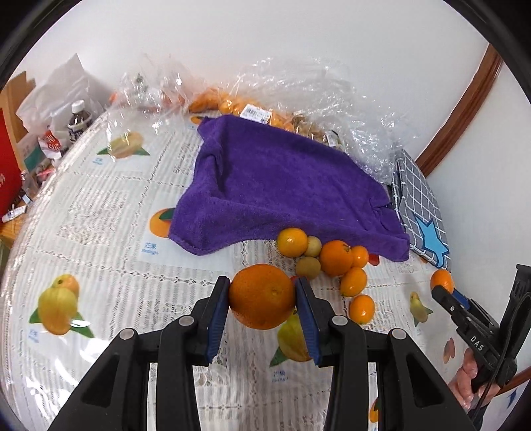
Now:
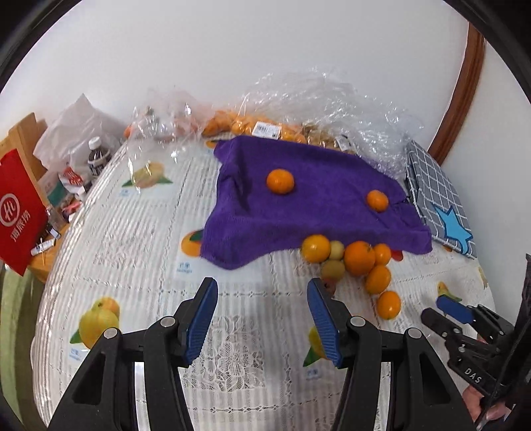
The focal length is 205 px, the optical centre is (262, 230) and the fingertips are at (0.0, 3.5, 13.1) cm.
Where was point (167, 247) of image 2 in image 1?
[135, 224]
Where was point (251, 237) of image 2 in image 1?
[225, 222]
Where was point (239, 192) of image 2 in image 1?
[219, 172]
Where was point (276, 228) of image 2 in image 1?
[254, 215]
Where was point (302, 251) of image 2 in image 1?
[277, 243]
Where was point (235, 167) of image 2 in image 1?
[218, 146]
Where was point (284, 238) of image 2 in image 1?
[260, 228]
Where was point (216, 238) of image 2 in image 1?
[187, 219]
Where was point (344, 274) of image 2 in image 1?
[319, 272]
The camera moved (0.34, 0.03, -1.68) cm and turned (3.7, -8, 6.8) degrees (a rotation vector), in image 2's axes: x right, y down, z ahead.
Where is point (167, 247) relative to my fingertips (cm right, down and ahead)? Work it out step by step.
In image 1: (135, 224)
Lens distortion: too large to triangulate
Estimated depth ~ 22.0 cm
Right of the camera ~ -11.1 cm
Down from the camera ~ 2.0 cm
From the fingertips = (right, down, depth) - fingertips = (-11.1, 2.0, 22.0) - (0.0, 3.5, 13.1) = (-11.1, -1.5, 8.9) cm
Would closing now pinch that exact spot? no
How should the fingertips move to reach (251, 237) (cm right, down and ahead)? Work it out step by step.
In image 1: (225, 222)
Lens distortion: small
Corrected for the turn = (225, 222) rotated by (-3.7, 8, -6.8) degrees = (254, 238)
Disparity in x = 254 - 251 = 3 px, too small to triangulate
Estimated depth ~ 22.1 cm
Right of the camera = (x - centre x) * depth / focal length = (251 - 262) * 22.1 / 205 = -1.2 cm
Down from the camera = (y - centre y) * depth / focal length = (237 - 230) * 22.1 / 205 = 0.8 cm
From the fingertips = (right, down, depth) - fingertips = (-1.2, 0.8, 22.1) - (0.0, 3.5, 13.1) = (-1.2, -2.7, 9.0) cm
Would closing now pinch that exact spot? no
